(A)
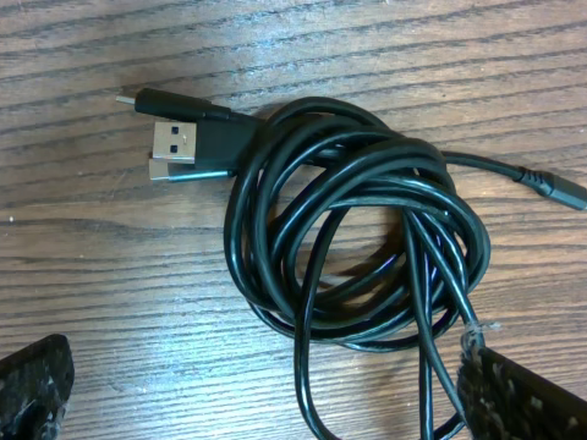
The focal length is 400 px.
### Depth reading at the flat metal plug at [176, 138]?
0.117 metres

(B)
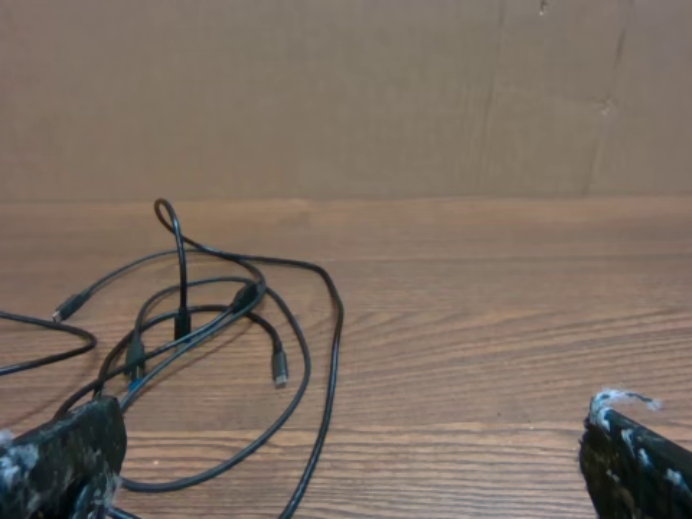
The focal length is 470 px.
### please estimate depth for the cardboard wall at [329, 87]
0.546 metres

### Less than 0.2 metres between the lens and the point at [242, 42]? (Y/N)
N

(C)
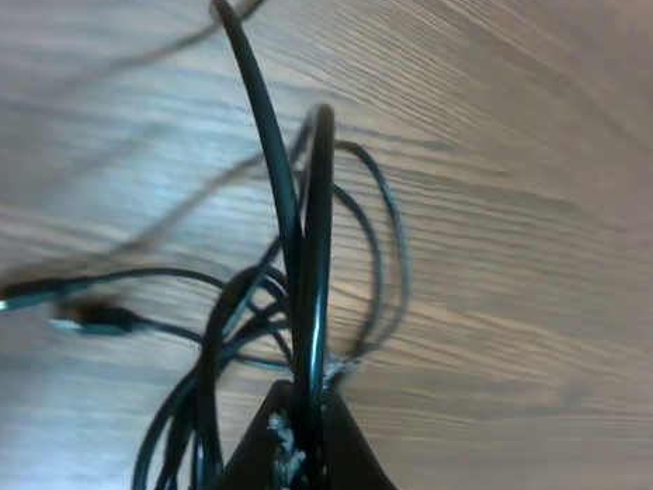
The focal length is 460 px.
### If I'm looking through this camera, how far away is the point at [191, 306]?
0.267 metres

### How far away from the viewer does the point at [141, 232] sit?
0.248 metres

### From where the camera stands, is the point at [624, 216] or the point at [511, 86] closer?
The point at [511, 86]

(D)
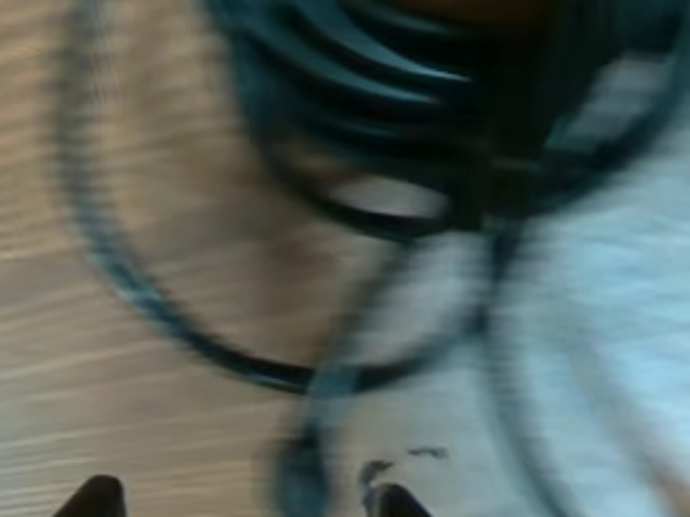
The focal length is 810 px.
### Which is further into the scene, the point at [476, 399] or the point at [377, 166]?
The point at [476, 399]

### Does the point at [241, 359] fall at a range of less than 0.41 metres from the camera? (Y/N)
Y

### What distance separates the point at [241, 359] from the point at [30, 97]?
0.077 metres

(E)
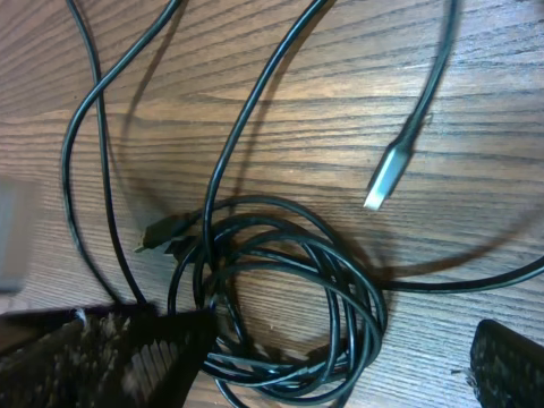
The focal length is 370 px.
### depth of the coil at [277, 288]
0.206 metres

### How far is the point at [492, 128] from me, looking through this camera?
0.138 metres

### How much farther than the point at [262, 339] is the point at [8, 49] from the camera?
0.064 metres

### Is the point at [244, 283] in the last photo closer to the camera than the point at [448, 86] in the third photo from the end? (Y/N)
Y

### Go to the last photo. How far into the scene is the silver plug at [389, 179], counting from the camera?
0.162 metres

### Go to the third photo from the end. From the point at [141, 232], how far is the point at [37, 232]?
0.050 metres

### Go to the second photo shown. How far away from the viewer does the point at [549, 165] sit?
0.591 metres

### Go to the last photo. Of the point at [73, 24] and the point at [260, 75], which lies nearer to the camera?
The point at [260, 75]

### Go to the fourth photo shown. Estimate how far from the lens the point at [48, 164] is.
0.173 metres

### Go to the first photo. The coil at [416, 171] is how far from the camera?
0.133 metres

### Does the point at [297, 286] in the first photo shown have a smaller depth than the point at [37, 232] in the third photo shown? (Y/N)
Y

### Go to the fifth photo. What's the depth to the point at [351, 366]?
0.177 metres

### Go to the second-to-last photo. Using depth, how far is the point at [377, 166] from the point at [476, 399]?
0.060 metres

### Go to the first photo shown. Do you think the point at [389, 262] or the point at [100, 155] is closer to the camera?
The point at [100, 155]

